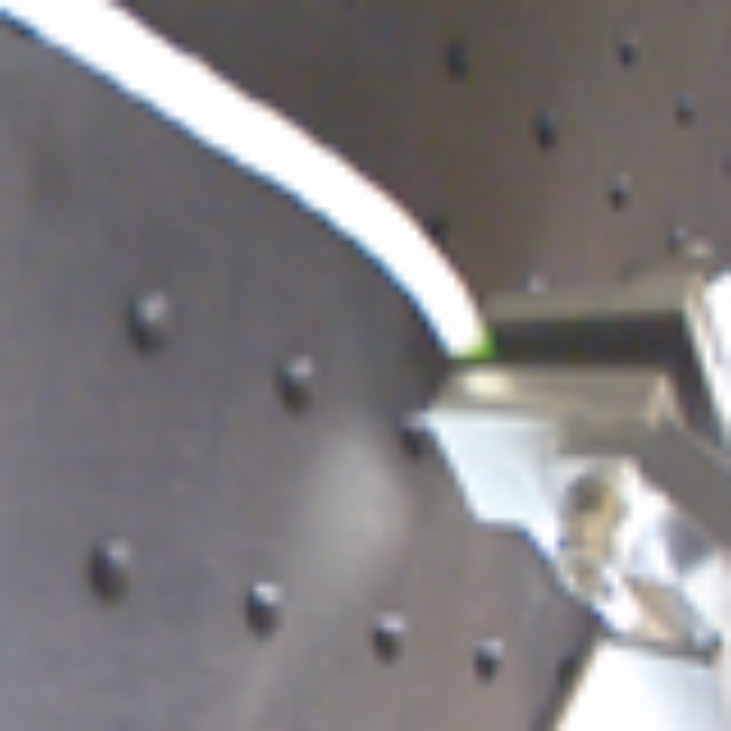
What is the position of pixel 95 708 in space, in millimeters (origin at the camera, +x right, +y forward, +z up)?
(-34, 116, -32)

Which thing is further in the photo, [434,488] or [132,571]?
[434,488]

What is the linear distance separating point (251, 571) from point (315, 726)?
0.022 meters

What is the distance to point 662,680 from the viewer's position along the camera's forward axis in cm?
17.7

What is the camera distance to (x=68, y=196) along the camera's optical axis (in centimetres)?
11.6

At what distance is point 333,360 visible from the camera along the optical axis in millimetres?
143

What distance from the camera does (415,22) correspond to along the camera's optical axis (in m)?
0.157

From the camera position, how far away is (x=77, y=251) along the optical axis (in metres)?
0.116

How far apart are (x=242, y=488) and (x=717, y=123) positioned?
15.1 centimetres

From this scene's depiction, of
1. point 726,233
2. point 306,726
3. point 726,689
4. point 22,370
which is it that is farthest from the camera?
point 726,233

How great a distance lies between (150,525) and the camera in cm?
12.2

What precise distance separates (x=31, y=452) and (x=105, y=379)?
12 mm

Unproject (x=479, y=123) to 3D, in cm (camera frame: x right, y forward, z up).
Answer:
(2.0, 16.7, 3.2)

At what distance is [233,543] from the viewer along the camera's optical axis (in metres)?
0.131

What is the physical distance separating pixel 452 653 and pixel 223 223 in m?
0.067

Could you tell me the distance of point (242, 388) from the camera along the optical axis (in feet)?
0.435

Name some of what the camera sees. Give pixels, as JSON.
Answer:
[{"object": "cable", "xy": [114, 68]}]

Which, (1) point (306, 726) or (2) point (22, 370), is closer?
(2) point (22, 370)
